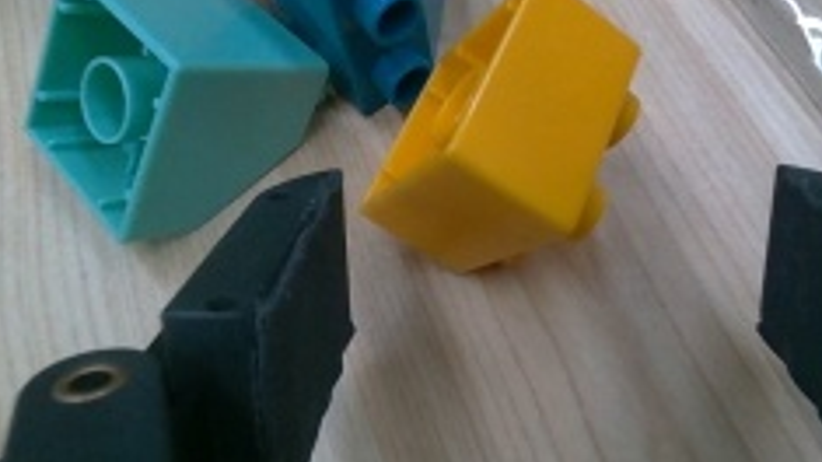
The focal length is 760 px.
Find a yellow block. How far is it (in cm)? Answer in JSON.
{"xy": [484, 194], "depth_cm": 9.2}
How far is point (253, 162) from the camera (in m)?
0.125
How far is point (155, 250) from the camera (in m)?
0.123
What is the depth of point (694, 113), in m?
0.132
